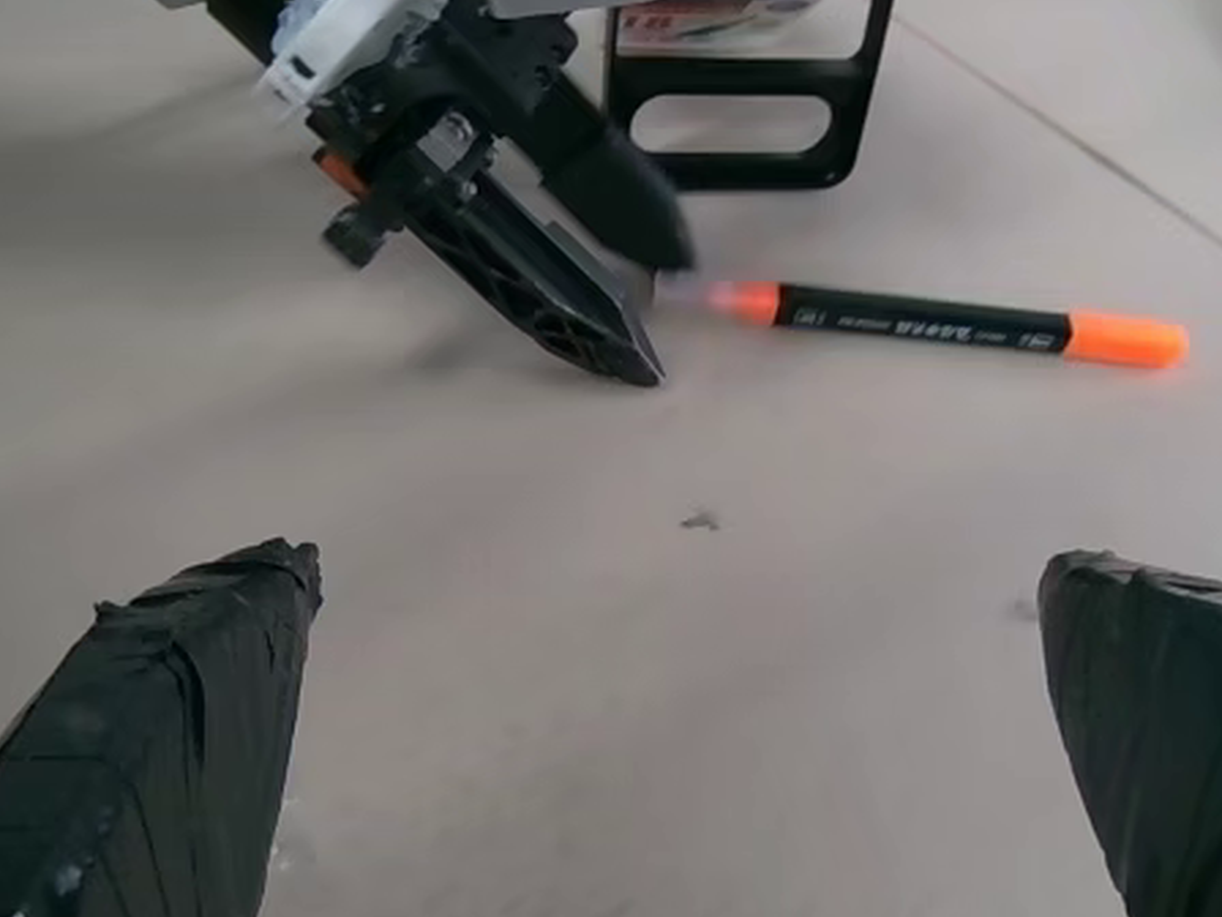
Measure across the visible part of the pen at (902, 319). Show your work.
True size ~ 12.1 cm
Endpoints: (703, 300), (1187, 347)
Size in the image = sqrt((1187 - 703)**2 + (347 - 300)**2) = 486 px
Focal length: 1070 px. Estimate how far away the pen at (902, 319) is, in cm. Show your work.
Depth = focal length * true size / size in the image = 1070 * 12.1 / 486 = 26.6 cm
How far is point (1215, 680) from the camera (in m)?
0.074
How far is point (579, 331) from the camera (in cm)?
24.8
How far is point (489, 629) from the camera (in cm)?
21.4
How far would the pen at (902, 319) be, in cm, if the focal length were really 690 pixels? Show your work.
Depth = focal length * true size / size in the image = 690 * 12.1 / 486 = 17.2 cm
